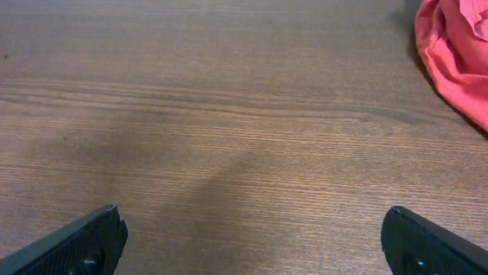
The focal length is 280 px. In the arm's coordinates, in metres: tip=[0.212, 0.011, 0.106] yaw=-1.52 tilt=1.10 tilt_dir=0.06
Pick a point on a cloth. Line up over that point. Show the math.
Cloth: pixel (472, 23)
Spot straight below the gripper: below the picture
Error right in the picture ≈ 0.208 m
Error up in the picture ≈ 0.204 m
Picture right, in the arm's axes = (cos(yaw), sin(yaw)) = (cos(-1.52), sin(-1.52)) = (0.051, -0.999)
Picture up, in the arm's axes = (-sin(yaw), cos(yaw)) = (0.999, 0.051)
Move = error right × picture right + error up × picture up = 0.208 × (0.051, -0.999) + 0.204 × (0.999, 0.051) = (0.214, -0.197) m
New position = tip + move = (0.212, 0.011) + (0.214, -0.197) = (0.426, -0.186) m
Distance to move = √(0.214² + (-0.197)²) = 0.291 m
Lined up to begin with (within 0.02 m)? 0.291 ≥ 0.02, so no
